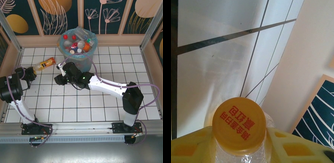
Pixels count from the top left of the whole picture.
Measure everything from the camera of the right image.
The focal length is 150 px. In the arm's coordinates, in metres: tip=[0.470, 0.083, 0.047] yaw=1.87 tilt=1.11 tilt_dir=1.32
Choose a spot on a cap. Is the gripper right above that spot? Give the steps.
Cap: pixel (238, 126)
Where the gripper would land: (196, 108)
Gap right in the image ≈ 0.001 m
Gap up in the image ≈ 0.010 m, ignoring height (the point only appears below the landing spot because of the viewpoint)
Image right, in the arm's axes = (cos(yaw), sin(yaw)) = (cos(1.87), sin(1.87)) = (-0.295, 0.956)
Image up, in the arm's axes = (-sin(yaw), cos(yaw)) = (-0.956, -0.295)
Move = gap right · image right + gap up · image up = 0.001 · (-0.295, 0.956) + 0.010 · (-0.956, -0.295) = (-0.010, -0.002) m
Goal = tip + move = (0.470, 0.083) + (-0.010, -0.002) = (0.460, 0.081) m
Length of the move = √((-0.010)² + (-0.002)²) = 0.010 m
Lined up (within 0.02 m)? 0.010 < 0.02, so yes
